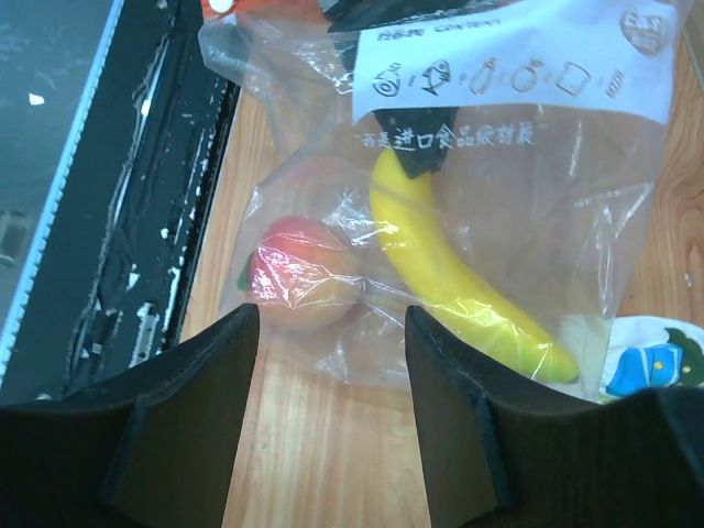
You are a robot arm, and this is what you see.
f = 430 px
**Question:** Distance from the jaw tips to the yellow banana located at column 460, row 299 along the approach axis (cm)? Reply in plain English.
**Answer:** Ignoring sideways offset, the yellow banana located at column 460, row 299 is ahead of the fingertips along the gripper's pointing direction by 5.0 centimeters.

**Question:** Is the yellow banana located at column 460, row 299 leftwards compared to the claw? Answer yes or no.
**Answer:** No.

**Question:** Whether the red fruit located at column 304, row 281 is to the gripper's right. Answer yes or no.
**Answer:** No.

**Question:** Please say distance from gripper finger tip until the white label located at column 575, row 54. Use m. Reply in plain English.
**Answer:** The white label located at column 575, row 54 lies roughly 0.137 meters from the fingertips.

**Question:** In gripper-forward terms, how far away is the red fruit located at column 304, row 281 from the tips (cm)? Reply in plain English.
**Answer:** Along the tool axis, the red fruit located at column 304, row 281 sits beyond the tool tip by 8.1 centimeters.

